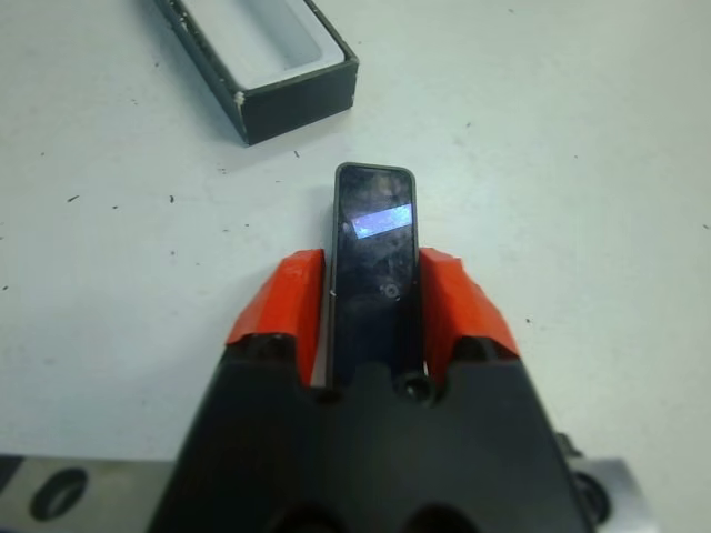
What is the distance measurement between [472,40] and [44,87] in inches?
7.19

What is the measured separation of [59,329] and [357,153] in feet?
0.37

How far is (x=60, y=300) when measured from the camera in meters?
0.10

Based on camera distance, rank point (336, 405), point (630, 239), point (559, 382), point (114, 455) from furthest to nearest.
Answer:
1. point (630, 239)
2. point (559, 382)
3. point (114, 455)
4. point (336, 405)

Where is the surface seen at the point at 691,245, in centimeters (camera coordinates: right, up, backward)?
(13.9, 1.8, -13.9)

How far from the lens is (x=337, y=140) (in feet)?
0.43

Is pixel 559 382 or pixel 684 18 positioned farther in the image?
pixel 684 18

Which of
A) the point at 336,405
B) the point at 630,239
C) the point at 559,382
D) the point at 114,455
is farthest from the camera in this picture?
the point at 630,239

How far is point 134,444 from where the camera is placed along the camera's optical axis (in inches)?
3.60

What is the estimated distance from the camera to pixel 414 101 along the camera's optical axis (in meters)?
0.14

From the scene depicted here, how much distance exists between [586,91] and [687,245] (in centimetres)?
8.5

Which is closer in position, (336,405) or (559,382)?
(336,405)

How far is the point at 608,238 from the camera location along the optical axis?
0.440ft

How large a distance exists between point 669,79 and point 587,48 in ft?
0.16

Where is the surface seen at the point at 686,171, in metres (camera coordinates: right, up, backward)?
(0.150, 0.054, -0.151)

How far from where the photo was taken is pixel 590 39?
171 mm

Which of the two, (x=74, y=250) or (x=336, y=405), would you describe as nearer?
(x=336, y=405)

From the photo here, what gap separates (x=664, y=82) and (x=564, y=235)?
0.12 metres

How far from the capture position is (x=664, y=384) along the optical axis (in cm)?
11.9

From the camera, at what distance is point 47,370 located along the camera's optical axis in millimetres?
94

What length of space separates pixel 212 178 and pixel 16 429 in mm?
94

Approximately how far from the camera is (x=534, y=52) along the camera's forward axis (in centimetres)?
16.2

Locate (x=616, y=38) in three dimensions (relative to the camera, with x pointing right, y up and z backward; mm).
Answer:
(136, 135, -175)
